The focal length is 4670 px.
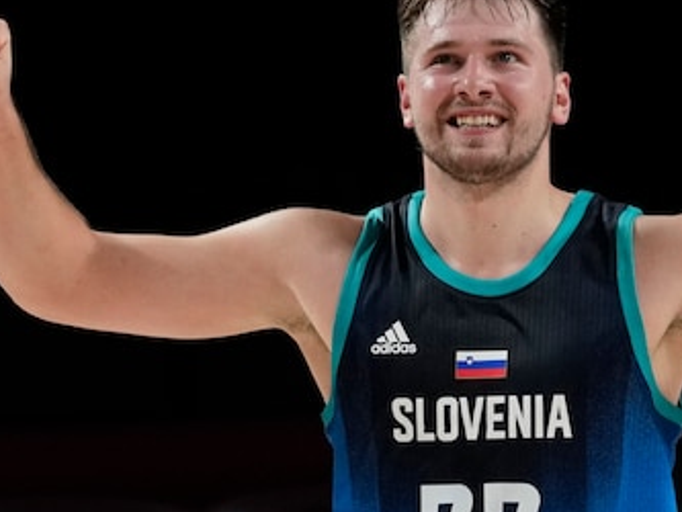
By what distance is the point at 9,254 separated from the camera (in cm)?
719

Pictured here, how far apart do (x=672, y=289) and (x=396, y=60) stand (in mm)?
21900

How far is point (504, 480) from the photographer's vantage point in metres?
7.07

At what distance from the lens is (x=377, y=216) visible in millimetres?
7501

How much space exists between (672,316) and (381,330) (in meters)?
0.45

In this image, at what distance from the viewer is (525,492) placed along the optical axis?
706 centimetres

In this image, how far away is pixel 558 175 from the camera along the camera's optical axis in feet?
96.3

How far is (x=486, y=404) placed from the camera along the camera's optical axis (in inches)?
279

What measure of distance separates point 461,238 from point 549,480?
47 cm

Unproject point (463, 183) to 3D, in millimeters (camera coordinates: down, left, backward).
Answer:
(-113, -191, -7247)

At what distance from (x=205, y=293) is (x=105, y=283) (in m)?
0.19

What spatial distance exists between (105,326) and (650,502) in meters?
0.97

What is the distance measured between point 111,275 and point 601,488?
33.4 inches

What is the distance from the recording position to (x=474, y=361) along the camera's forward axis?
7.11m

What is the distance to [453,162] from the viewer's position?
720 cm

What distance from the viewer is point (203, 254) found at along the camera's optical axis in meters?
7.41

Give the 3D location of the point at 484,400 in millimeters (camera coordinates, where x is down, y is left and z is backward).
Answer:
(219, -217, -7079)

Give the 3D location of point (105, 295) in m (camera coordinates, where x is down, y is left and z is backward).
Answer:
(0.06, 0.37, -7.30)
